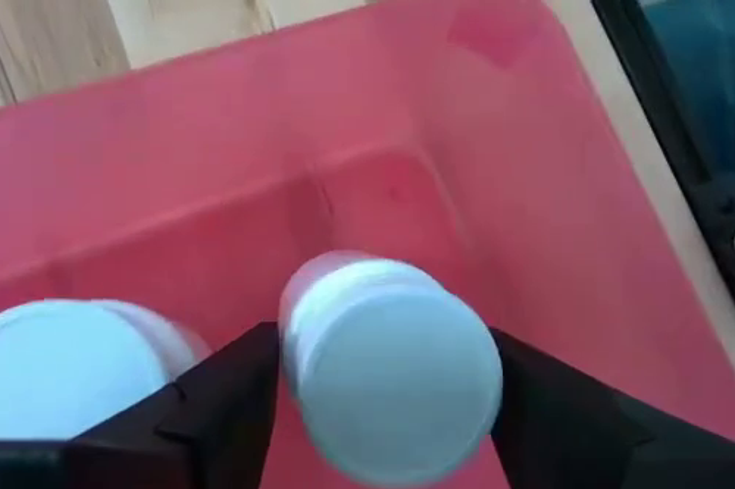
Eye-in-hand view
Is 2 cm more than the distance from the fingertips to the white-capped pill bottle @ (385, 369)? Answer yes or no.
no
